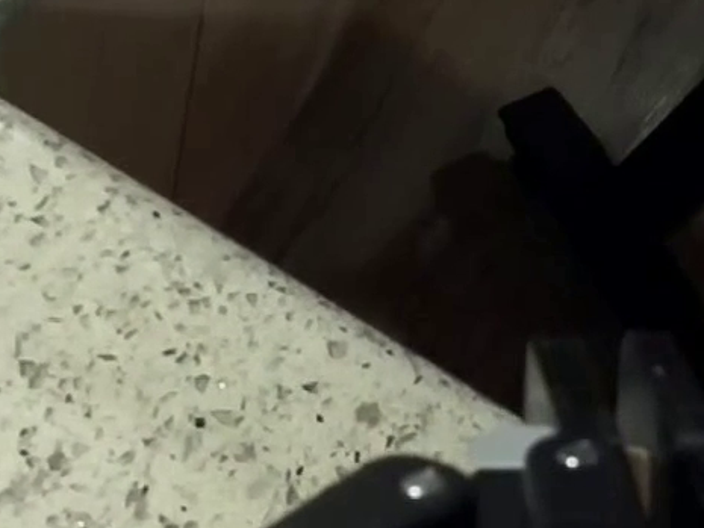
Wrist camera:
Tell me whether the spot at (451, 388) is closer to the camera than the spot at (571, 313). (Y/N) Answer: Y
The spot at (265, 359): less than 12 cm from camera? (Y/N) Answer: N
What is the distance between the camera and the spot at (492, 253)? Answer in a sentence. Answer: The spot at (492, 253) sits about 125.8 cm away.
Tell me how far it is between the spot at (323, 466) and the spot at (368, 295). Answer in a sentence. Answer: That's roughly 96.8 cm.
